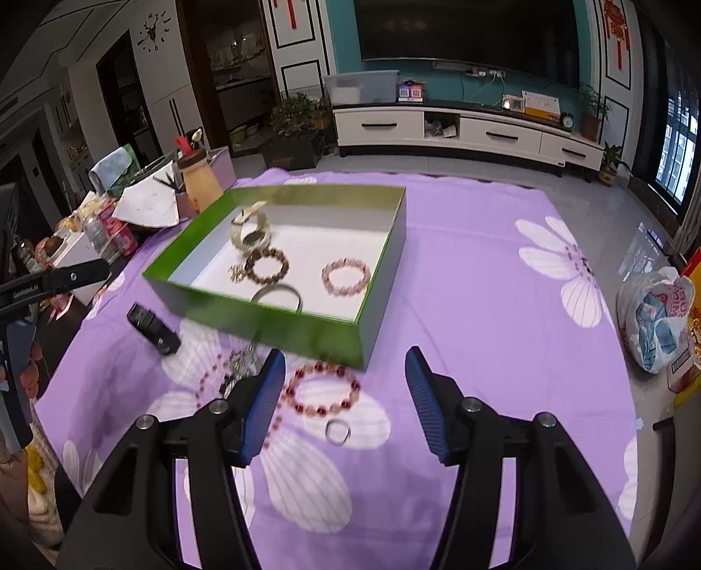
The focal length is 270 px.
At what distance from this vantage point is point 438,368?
0.22m

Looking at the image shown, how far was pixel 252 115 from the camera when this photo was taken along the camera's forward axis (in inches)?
113.79

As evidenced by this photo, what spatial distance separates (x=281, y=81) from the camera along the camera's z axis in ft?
5.44

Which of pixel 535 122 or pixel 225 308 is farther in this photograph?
pixel 535 122

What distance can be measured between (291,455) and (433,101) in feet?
6.57

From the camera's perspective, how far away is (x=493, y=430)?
6.0cm

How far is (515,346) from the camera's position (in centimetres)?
22.0

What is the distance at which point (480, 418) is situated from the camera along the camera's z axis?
0.217 ft

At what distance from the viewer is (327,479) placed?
166mm

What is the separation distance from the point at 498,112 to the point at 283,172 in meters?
1.57

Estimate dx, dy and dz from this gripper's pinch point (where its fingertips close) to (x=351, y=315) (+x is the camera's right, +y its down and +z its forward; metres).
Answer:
(0.004, -0.006, 0.142)

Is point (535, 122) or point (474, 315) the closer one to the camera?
point (474, 315)

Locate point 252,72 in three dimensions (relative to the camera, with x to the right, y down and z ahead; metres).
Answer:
(-1.406, -3.178, 2.903)

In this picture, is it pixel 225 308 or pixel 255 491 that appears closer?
pixel 255 491

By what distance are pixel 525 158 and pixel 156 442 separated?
2118 millimetres

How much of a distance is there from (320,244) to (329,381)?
197 mm

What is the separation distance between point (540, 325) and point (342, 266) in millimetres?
239

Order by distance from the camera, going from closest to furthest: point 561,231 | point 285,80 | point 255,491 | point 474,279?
point 255,491 → point 474,279 → point 561,231 → point 285,80

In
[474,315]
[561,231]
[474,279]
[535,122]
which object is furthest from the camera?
[535,122]

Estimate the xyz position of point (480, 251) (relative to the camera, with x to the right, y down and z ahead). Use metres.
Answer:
(0.174, -0.044, 0.317)

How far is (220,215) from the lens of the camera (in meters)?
0.38

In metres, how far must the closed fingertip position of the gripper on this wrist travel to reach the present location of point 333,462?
0.11

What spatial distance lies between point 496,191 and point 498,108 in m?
1.59

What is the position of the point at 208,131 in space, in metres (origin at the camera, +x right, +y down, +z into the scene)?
(-1.387, -1.547, 2.139)

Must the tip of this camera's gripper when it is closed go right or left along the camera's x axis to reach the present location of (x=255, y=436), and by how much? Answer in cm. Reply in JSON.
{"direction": "left", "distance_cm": 3.0}

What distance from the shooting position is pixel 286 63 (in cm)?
153.5

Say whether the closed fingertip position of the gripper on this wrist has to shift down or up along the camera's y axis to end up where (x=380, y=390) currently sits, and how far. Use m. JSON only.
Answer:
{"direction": "down", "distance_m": 0.052}
